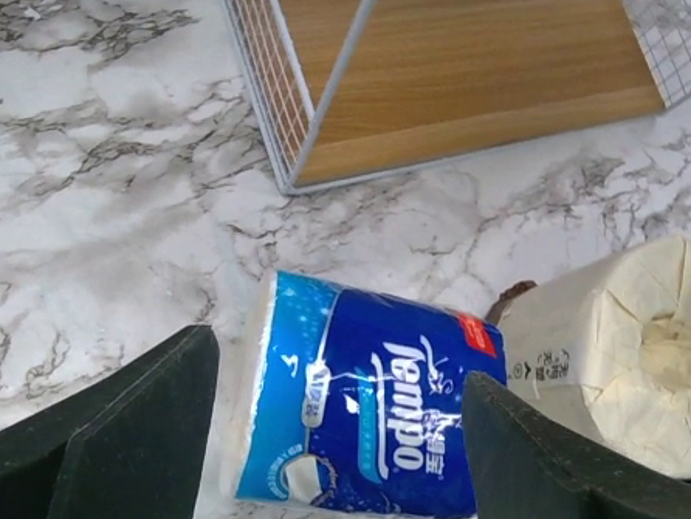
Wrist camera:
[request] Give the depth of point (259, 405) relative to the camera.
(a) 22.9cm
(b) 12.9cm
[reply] (a)
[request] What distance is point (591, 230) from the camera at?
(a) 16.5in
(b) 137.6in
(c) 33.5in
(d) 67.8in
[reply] (a)
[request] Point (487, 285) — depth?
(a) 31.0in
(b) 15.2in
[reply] (b)
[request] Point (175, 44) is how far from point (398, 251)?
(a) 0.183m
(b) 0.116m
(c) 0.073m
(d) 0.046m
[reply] (a)
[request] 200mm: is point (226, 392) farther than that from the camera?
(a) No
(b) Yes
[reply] (b)
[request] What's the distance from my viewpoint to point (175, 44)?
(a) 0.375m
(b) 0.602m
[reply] (a)
